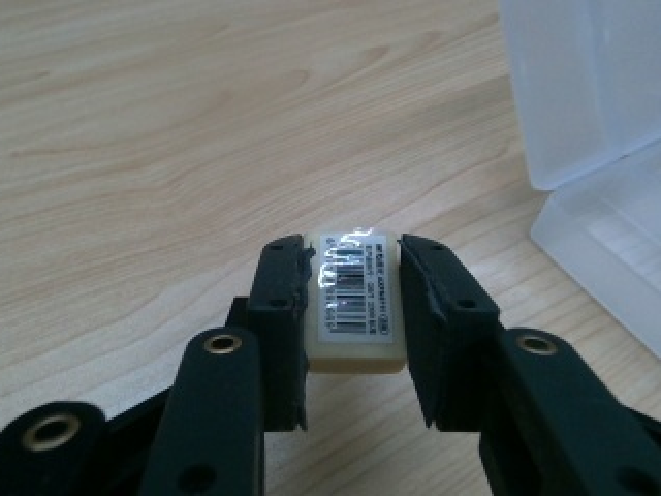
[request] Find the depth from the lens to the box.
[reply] 167 millimetres
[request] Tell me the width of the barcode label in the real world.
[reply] 14 millimetres
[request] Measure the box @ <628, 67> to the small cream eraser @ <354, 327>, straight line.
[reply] 162 millimetres
